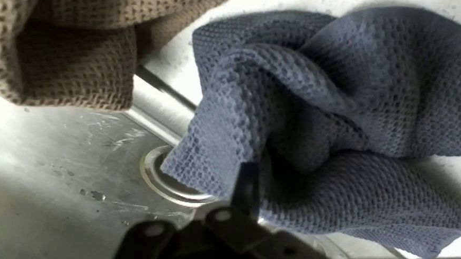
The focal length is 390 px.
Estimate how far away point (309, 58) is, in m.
0.205
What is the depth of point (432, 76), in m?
0.217
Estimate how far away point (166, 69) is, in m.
0.251
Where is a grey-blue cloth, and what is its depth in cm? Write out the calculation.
Location: (361, 91)
Opposite edges: (331, 231), (383, 7)
Apparent size = √((383 − 331)² + (231 − 7)²) = 230 px
Real size ≈ 12.2 cm
Depth = focal length × real size / apparent size = 390 × 12.2 / 230 = 20.7 cm
